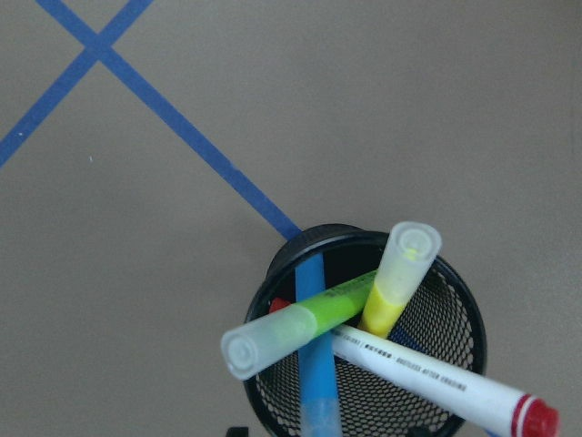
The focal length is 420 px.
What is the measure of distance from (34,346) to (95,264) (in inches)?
2.43

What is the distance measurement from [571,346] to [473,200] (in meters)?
0.108

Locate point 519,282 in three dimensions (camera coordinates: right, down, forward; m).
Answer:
(0.137, 0.039, 0.251)

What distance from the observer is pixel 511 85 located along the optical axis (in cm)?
24.6

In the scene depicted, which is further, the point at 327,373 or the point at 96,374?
the point at 96,374

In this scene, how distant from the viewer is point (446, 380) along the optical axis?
0.486ft

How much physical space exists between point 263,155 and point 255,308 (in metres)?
0.113

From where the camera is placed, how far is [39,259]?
245 millimetres

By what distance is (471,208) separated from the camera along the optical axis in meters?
0.248

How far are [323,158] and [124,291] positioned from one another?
0.141 m

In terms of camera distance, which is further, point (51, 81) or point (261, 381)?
point (51, 81)

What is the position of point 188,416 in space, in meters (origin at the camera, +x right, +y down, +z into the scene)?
(-0.061, 0.119, 0.251)

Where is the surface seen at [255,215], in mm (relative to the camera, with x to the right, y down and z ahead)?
(-21, -1, 246)

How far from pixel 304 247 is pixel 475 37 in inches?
6.98

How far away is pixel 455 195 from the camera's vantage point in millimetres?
248

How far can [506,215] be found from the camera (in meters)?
0.249

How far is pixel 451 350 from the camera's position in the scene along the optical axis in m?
0.177

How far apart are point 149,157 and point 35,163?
66mm

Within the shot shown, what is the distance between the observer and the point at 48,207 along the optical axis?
9.61 inches

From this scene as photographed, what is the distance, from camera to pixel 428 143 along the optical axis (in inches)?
9.69
